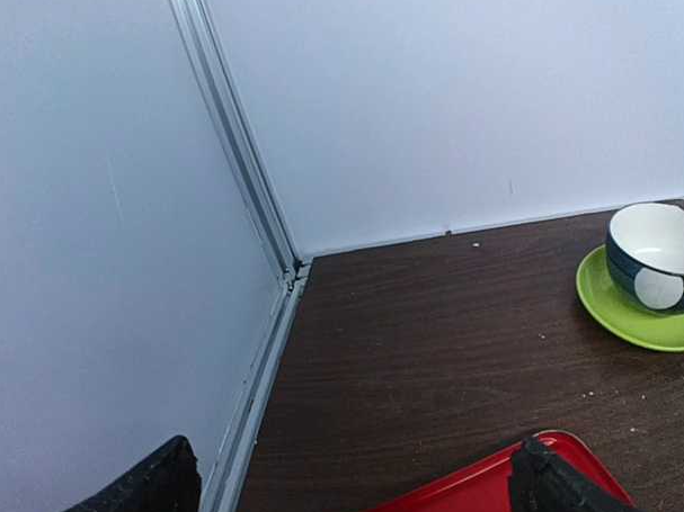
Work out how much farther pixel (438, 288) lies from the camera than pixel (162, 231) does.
Around 7.5 centimetres, I think.

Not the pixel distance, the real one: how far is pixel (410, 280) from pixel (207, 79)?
I get 32.8 centimetres.

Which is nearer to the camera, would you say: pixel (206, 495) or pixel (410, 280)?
Looks like pixel (206, 495).

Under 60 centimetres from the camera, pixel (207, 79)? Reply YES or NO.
YES.

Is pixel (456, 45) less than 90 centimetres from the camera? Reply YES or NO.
YES.

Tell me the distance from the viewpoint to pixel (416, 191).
Around 45.9 centimetres.

